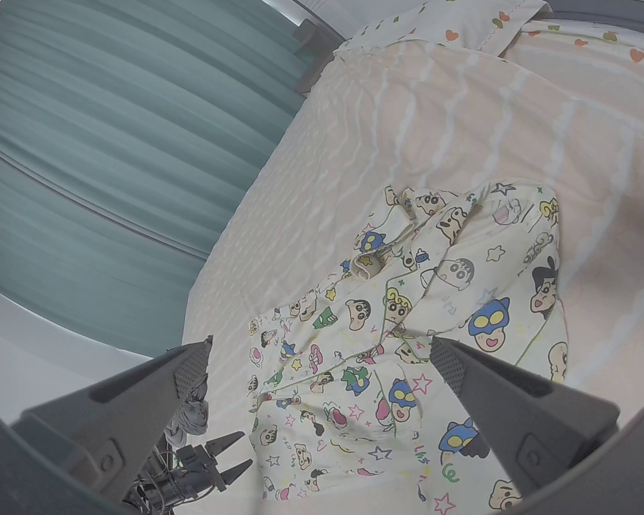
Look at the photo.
depth to pixel <317, 44> (cm) = 99.5
depth to pixel <480, 105> (cm) = 24.2
depth to pixel <139, 221> (cm) = 142.5
